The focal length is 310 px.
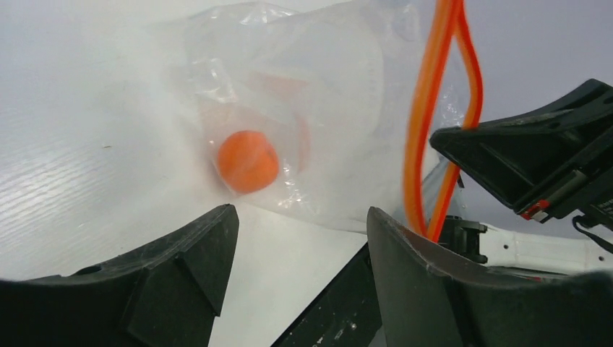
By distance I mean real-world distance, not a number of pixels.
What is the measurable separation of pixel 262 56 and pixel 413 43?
378mm

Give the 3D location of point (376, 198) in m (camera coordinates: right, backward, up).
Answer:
(0.120, -0.570, -0.038)

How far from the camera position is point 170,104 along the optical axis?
35.7 centimetres

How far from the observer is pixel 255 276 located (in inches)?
15.65

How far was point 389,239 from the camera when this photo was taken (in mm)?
102

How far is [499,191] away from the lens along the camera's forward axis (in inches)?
9.62

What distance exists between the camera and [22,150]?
0.886 feet

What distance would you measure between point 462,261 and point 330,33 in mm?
538

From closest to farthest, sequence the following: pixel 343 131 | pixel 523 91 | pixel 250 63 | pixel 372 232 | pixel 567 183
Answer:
pixel 372 232 → pixel 567 183 → pixel 250 63 → pixel 343 131 → pixel 523 91

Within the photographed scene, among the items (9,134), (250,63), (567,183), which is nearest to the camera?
(567,183)

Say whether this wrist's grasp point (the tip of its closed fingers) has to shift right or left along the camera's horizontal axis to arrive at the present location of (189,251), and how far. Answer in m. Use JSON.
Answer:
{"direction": "left", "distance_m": 0.031}

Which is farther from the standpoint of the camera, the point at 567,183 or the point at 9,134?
the point at 9,134

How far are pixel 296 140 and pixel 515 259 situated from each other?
36.1cm

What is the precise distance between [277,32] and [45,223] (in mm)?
375

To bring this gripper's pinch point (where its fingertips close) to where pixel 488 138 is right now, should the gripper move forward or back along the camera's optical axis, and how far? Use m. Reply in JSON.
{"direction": "forward", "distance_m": 0.086}

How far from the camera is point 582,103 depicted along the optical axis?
0.221 m

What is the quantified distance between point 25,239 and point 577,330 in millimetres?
358

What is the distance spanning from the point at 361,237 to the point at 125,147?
0.371 m

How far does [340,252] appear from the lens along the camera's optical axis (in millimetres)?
497

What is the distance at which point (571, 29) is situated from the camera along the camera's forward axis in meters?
0.523

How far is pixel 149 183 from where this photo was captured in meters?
0.332

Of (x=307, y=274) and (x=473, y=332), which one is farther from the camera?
(x=307, y=274)

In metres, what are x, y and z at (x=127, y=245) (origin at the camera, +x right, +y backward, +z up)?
(-0.184, -0.312, -0.068)

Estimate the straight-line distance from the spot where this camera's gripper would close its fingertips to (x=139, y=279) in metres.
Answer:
0.088

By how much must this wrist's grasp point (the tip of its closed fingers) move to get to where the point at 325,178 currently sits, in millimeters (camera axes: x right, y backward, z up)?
(28, -347, 14)

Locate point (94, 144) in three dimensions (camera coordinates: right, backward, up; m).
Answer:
(-0.212, -0.304, 0.032)
